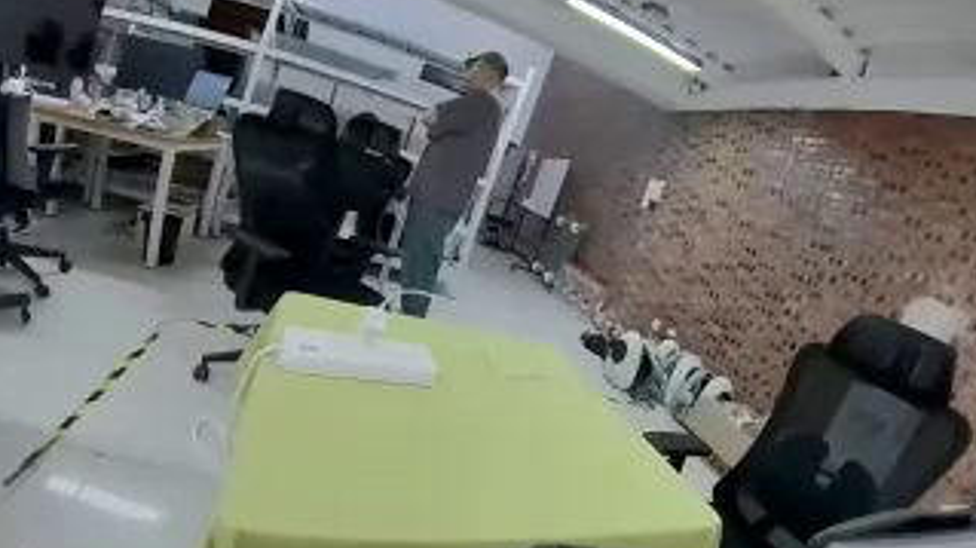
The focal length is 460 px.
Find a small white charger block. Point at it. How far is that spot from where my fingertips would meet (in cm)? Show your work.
Where the fingertips would meet: pixel (587, 542), depth ≈ 11.0 cm
Small white charger block: pixel (353, 356), depth ≈ 61.0 cm
Forward = object depth - fingertip depth = 61.0 - 11.0 = 50.0 cm
Right of the fingertips ≈ -28.9 cm
Down from the fingertips ≈ -1.7 cm
Straight-line distance = √(forward² + right² + down²) = √(50.0² + (-28.9)² + (-1.7)²) = 57.8 cm
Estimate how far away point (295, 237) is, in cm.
172.2
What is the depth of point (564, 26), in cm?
372.7
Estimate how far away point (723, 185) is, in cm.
366.8
